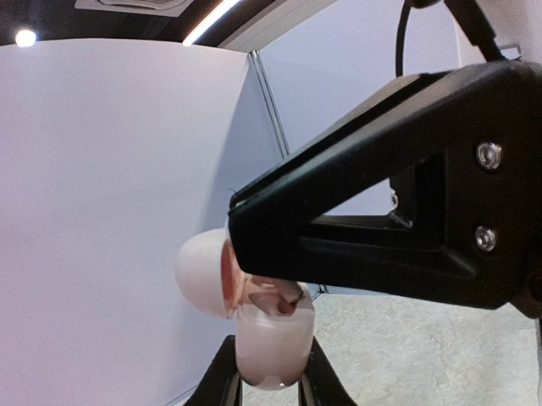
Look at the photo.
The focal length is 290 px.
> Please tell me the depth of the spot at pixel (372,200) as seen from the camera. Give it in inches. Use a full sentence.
In this image, the depth of the spot at pixel (372,200) is roughly 34.5 inches.
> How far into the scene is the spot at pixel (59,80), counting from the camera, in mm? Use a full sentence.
The spot at pixel (59,80) is at a depth of 512 millimeters.
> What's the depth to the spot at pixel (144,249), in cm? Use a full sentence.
The camera sees the spot at pixel (144,249) at a depth of 62.6 centimeters.
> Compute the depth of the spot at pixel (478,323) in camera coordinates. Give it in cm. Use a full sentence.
From the viewpoint of this photo, the spot at pixel (478,323) is 50.3 centimeters away.
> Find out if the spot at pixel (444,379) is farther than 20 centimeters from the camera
Yes
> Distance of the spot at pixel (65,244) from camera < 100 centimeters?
Yes
